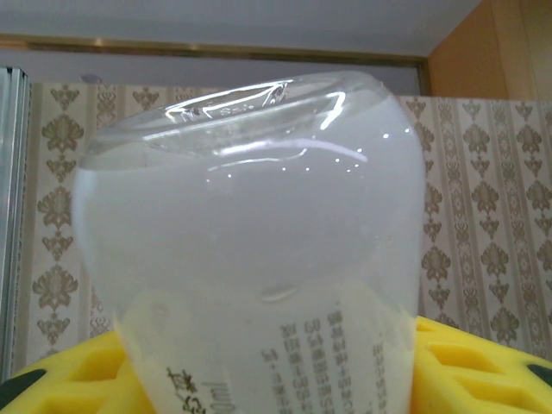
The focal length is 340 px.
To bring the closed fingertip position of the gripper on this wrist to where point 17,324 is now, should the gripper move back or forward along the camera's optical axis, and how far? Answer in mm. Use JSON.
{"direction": "forward", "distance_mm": 443}

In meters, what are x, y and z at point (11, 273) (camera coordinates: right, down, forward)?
(-0.431, 0.107, 0.536)

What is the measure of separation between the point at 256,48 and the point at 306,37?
0.345 m

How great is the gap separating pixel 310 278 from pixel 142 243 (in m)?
0.027

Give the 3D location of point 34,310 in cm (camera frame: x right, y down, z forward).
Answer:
(-40.0, 16.8, 54.5)

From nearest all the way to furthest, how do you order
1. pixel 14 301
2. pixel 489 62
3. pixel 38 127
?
pixel 14 301
pixel 38 127
pixel 489 62

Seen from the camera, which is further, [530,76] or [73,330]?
[530,76]

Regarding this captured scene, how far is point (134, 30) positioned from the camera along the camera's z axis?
6.723 feet

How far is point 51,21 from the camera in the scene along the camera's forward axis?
6.484ft

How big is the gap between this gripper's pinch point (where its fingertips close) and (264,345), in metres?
0.045

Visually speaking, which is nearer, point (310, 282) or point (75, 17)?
point (310, 282)

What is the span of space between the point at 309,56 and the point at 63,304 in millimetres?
2246

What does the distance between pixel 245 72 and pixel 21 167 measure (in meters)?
1.993

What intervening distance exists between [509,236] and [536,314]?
6.66 inches

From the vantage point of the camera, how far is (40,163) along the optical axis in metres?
0.584

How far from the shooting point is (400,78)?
2508 mm

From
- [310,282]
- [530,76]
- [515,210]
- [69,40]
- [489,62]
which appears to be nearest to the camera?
[310,282]

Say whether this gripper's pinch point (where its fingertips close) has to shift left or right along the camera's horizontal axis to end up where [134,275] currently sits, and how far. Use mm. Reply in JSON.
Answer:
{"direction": "left", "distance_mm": 25}

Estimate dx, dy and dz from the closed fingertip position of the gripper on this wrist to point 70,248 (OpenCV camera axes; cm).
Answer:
(-35.9, 3.6, 47.6)

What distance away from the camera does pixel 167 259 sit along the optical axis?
0.172 feet

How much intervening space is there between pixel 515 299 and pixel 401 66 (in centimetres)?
225.0

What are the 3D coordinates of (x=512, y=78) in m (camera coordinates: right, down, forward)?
(1.251, -0.693, 1.778)

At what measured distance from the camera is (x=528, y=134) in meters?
0.780

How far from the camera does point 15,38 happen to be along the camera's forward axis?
81.84 inches

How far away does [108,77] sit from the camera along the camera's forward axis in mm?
2175

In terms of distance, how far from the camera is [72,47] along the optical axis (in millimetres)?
2149

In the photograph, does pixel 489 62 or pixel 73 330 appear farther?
pixel 489 62
